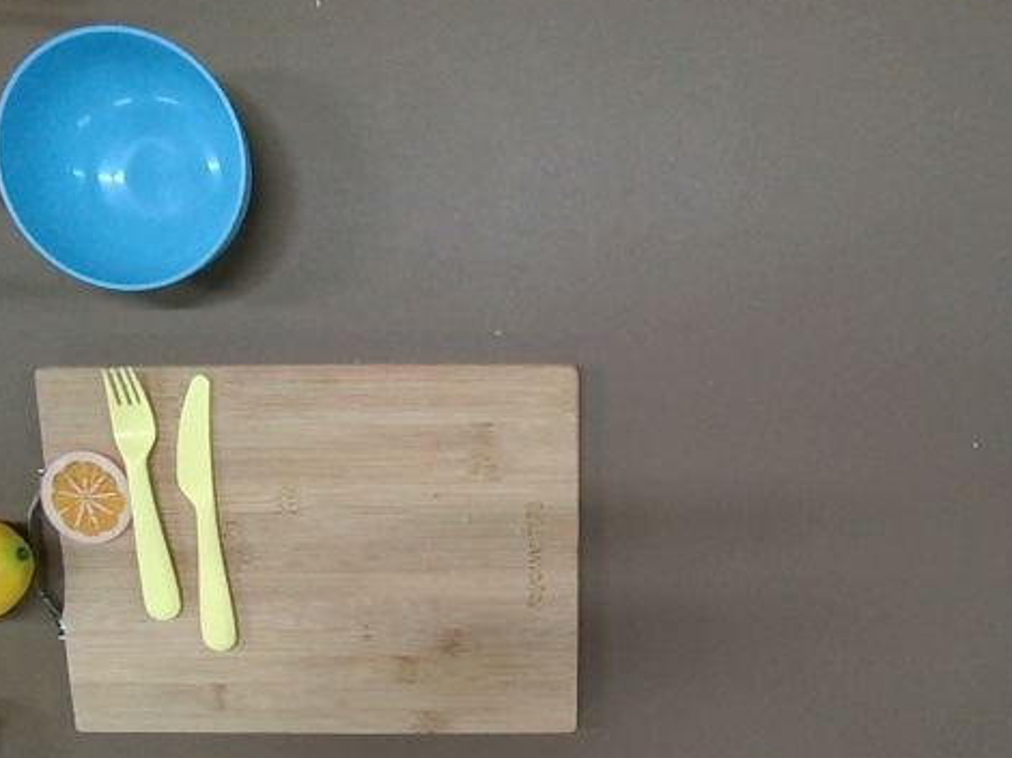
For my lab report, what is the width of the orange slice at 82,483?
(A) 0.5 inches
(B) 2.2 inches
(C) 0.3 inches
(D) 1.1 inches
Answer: (B) 2.2 inches
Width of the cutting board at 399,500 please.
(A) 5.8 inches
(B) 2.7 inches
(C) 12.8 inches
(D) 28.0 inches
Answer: (C) 12.8 inches
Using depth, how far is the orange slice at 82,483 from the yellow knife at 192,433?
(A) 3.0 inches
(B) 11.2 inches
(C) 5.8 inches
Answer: (A) 3.0 inches
